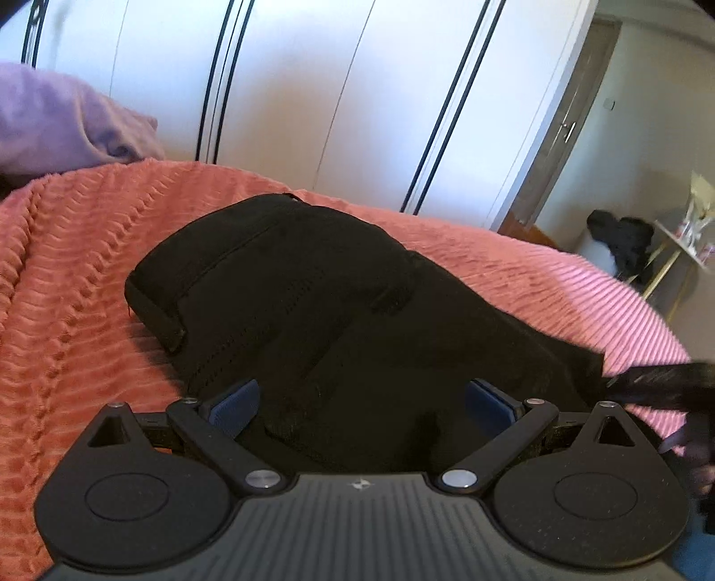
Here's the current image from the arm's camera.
how far away is point (405, 178) from the camera in this shot
Report lengths in cm. No need to be exact. 129
Along the viewing direction, how far away is the pink ribbed bedspread at pixel (76, 286)? Report lengths in cm. No need to be exact. 19
